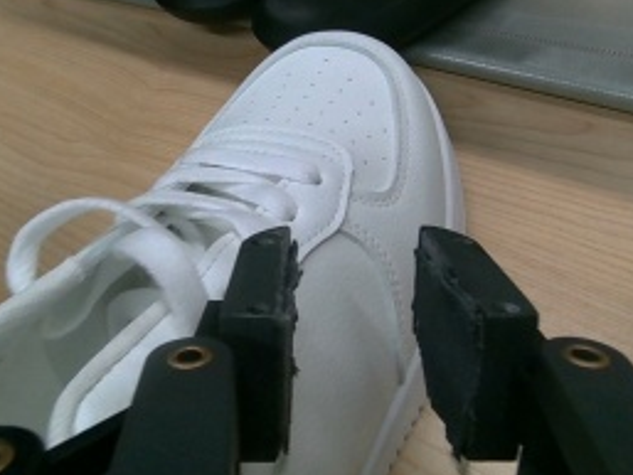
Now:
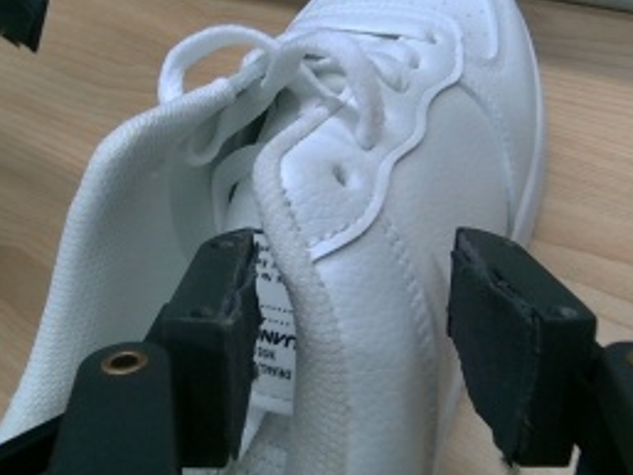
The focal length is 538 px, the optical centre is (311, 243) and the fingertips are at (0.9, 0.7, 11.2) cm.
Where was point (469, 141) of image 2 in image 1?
[350, 294]
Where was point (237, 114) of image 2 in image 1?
[107, 273]
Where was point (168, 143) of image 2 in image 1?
[9, 338]
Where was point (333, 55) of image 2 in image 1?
[202, 213]
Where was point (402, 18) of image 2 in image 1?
[292, 150]
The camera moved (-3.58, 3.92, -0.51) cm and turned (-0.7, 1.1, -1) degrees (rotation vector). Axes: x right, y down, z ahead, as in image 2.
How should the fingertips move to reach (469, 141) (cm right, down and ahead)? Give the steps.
Same point in image 1: (350, 294)
Lens distortion: small
With the camera's turn undone = (350, 294) rotated by (0.7, -1.1, 1) degrees = (339, 288)
Parallax in y = 288 − 141 = 147 px
Pixels from centre = 288 − 243 = 45 px
Depth = (focal length × move down − pixels from centre × move ahead) ÷ parallax = (538 × 3.92 − 45 × (-0.51)) ÷ 147 = (2108.96 − (-22.95)) ÷ 147 = 2131.91 ÷ 147 = 14.5 cm
Right of the camera = (x − centre x) × depth ÷ focal length = (469 − 311) × 14.5 ÷ 538 = 4.3 cm
Down from the camera = (y − centre y) × depth ÷ focal length = (141 − 243) × 14.5 ÷ 538 = -2.7 cm
Offset = (right, down, depth) − fingertips = (4.3, -2.7, 14.5) − (0.9, 0.7, 11.2) = (3.4, -3.4, 3.3) cm
Is that point where the fingertips would close? no
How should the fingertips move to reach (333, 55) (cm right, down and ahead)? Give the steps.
Same point in image 1: (202, 213)
Lens distortion: small
With the camera's turn undone = (202, 213) rotated by (0.7, -1.1, 1) degrees = (192, 204)
Parallax in y = 204 − 55 = 149 px
Pixels from centre = 204 − 243 = -39 px
Depth = (focal length × move down − pixels from centre × move ahead) ÷ parallax = (538 × 3.92 − (-39) × (-0.51)) ÷ 149 = (2108.96 − 19.89) ÷ 149 = 2089.07 ÷ 149 = 14.0 cm
Right of the camera = (x − centre x) × depth ÷ focal length = (333 − 311) × 14.0 ÷ 538 = 0.6 cm
Down from the camera = (y − centre y) × depth ÷ focal length = (55 − 243) × 14.0 ÷ 538 = -4.9 cm
Offset = (right, down, depth) − fingertips = (0.6, -4.9, 14.0) − (0.9, 0.7, 11.2) = (-0.3, -5.6, 2.8) cm
Is that point where the fingertips would close? no
